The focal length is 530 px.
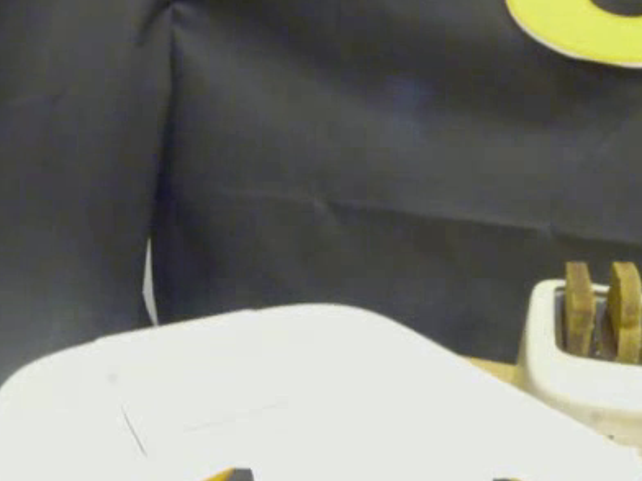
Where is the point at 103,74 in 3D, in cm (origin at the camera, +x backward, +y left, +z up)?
(-77.6, 36.3, 31.4)

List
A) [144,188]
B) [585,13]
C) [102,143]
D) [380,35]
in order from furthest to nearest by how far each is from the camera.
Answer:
[144,188] > [102,143] > [380,35] > [585,13]

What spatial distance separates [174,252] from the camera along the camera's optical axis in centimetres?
92.7

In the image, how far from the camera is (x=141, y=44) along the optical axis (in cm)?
82.1

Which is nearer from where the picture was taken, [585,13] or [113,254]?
[585,13]

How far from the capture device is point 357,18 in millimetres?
711

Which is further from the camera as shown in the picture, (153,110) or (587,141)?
(153,110)

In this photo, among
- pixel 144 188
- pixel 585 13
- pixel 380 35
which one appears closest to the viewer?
pixel 585 13

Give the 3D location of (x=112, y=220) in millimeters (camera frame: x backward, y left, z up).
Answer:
(-859, 364, 44)

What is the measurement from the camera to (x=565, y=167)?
65.4cm

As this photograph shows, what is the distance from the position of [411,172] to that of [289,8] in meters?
0.355

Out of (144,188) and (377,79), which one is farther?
(144,188)

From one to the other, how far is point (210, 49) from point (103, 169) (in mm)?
286

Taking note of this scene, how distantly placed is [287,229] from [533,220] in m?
0.378

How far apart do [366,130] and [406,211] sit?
5.86 inches

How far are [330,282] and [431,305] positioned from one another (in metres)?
0.166

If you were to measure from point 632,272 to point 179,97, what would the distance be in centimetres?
75.9

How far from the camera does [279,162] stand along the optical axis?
2.646 feet

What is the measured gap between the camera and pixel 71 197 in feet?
2.543

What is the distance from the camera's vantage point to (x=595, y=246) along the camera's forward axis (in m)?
0.664

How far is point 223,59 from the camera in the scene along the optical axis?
0.807 m

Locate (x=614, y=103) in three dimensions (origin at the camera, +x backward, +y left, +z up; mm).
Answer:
(-606, -391, 218)

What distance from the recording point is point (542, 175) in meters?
0.669
